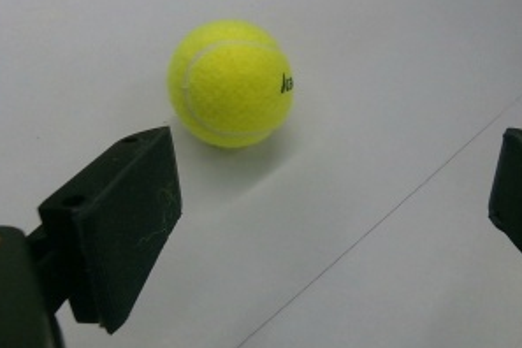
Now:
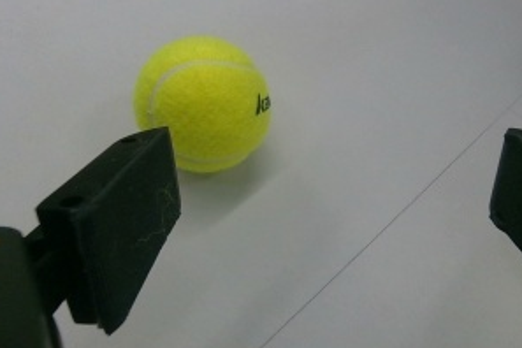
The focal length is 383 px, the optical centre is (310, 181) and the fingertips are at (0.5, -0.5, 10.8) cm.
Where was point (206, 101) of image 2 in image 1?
[237, 78]
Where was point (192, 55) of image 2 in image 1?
[224, 35]
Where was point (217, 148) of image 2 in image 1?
[245, 122]
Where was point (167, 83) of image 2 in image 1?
[201, 60]
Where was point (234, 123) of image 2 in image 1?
[261, 99]
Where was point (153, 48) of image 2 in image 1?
[188, 30]
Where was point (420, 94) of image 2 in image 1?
[431, 84]
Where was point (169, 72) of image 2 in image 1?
[203, 51]
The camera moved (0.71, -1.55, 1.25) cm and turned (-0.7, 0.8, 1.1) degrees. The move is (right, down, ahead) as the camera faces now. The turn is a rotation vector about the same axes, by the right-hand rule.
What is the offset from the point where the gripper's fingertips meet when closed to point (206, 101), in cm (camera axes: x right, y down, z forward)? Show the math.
In image 1: (237, 78)
Lens distortion: small
With the camera's turn undone = (237, 78) rotated by (0.7, -0.8, -1.1) degrees = (229, 74)
Disparity in y = 74 − 101 = -27 px
Pixels from centre = 74 − 181 = -107 px
Depth = (focal length × move down − pixels from centre × move ahead) / disparity = (383 × (-1.55) − (-107) × 1.25) / (-27) = (-593.65 − (-133.75)) / (-27) = -459.9 / (-27) = 17.0 cm
Right of the camera = (x − centre x) × depth / focal length = (206 − 310) × 17.0 / 383 = -4.6 cm
Down from the camera = (y − centre y) × depth / focal length = (101 − 181) × 17.0 / 383 = -3.6 cm
Offset = (right, down, depth) − fingertips = (-4.6, -3.6, 17.0) − (0.5, -0.5, 10.8) = (-5.1, -3.1, 6.2) cm
Is that point where the fingertips would close? no
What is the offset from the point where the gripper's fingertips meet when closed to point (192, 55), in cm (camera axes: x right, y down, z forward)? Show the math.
In image 1: (224, 35)
Lens distortion: small
With the camera's turn undone = (224, 35) rotated by (0.7, -0.8, -1.1) degrees = (215, 31)
Disparity in y = 31 − 55 = -24 px
Pixels from centre = 31 − 181 = -150 px
Depth = (focal length × move down − pixels from centre × move ahead) / disparity = (383 × (-1.55) − (-150) × 1.25) / (-24) = (-593.65 − (-187.5)) / (-24) = -406.15 / (-24) = 16.9 cm
Right of the camera = (x − centre x) × depth / focal length = (192 − 310) × 16.9 / 383 = -5.2 cm
Down from the camera = (y − centre y) × depth / focal length = (55 − 181) × 16.9 / 383 = -5.6 cm
Offset = (right, down, depth) − fingertips = (-5.2, -5.6, 16.9) − (0.5, -0.5, 10.8) = (-5.7, -5.1, 6.1) cm
Is that point where the fingertips would close? no
